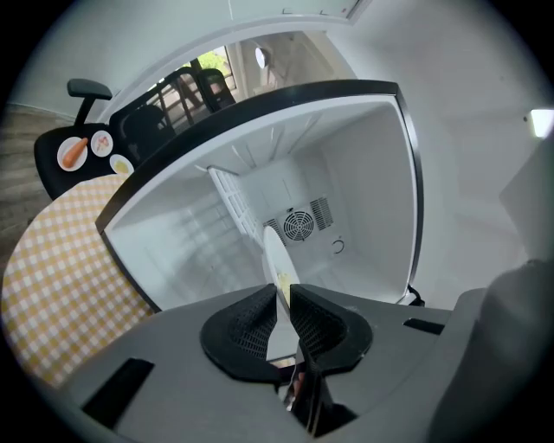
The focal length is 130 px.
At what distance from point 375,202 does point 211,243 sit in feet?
1.278

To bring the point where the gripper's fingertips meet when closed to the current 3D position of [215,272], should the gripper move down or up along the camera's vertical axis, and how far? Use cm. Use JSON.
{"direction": "down", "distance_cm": 8.4}

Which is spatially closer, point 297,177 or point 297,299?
point 297,299

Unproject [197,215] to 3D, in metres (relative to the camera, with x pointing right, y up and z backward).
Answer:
(-0.207, 0.013, -0.298)

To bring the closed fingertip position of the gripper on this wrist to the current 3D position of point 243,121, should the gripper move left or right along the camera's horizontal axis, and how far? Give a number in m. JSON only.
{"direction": "left", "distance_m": 0.037}

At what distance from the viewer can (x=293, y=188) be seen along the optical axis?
31.1 cm

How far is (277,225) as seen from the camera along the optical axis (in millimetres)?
331

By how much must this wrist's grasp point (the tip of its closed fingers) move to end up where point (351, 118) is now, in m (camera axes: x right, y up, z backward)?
(0.085, 0.187, -0.024)

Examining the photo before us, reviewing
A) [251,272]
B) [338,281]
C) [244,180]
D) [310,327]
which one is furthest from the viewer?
[251,272]

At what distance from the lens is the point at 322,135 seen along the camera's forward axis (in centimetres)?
19.0

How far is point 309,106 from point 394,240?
25.1 centimetres

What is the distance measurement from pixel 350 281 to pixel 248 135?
0.378 metres

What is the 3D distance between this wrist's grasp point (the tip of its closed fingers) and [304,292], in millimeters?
23

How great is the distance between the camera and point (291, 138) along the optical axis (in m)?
0.154

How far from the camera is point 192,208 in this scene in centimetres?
29.0

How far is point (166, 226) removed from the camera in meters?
0.214

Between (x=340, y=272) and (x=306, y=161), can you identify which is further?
(x=340, y=272)

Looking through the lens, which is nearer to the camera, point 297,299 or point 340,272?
point 297,299

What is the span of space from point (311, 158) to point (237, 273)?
376 millimetres

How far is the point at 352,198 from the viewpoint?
0.274m

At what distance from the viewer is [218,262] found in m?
0.336

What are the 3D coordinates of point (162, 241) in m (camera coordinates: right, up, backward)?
(-0.216, -0.040, -0.191)

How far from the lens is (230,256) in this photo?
1.134 ft

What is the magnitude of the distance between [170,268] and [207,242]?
0.138 meters

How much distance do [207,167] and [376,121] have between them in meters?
0.220

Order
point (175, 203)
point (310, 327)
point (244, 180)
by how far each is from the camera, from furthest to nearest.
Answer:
point (244, 180), point (175, 203), point (310, 327)

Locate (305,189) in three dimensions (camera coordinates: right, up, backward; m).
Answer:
(0.062, 0.078, -0.316)
